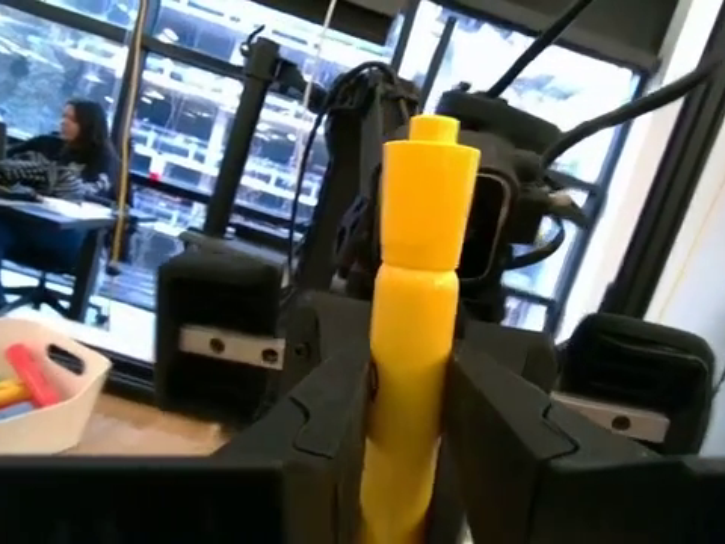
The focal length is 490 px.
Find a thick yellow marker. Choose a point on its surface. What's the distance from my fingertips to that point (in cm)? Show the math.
Where the fingertips would meet: at (407, 362), depth ≈ 11.0 cm
Thick yellow marker: at (429, 166), depth ≈ 8.8 cm
Forward = object depth - fingertip depth = 8.8 - 11.0 = -2.2 cm
Right of the fingertips ≈ 0.2 cm
Down from the fingertips ≈ -3.9 cm
Total distance = √(forward² + right² + down²) = √((-2.2)² + 0.2² + (-3.9)²) = 4.5 cm
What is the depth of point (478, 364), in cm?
8.8
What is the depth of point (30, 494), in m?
0.034
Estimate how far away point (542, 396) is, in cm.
7.5
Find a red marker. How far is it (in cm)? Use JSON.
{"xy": [20, 357], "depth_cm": 48.5}
